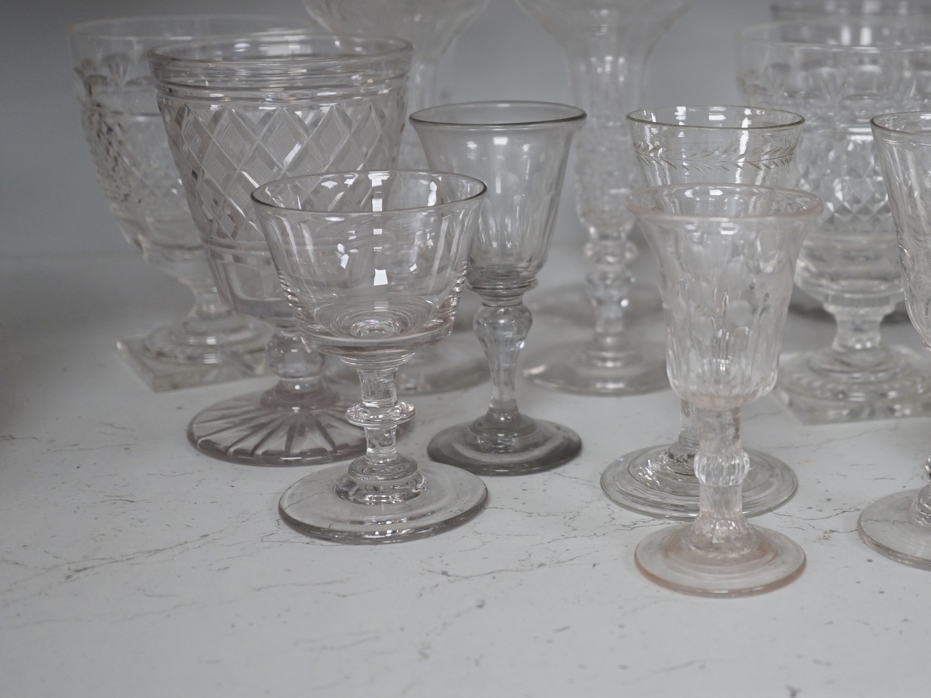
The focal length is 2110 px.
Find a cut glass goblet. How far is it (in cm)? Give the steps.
Pixel: (373, 326)
Endpoints: (368, 173), (384, 541)
Apparent size = sqrt((384 - 368)**2 + (541 - 173)**2) = 368 px
Physical size ~ 10.8 cm
Distance from the camera = focal length * physical size / apparent size = 2110 * 10.8 / 368 = 61.9 cm
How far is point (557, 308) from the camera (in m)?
0.850
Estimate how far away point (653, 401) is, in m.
0.739
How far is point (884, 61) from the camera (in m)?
0.712
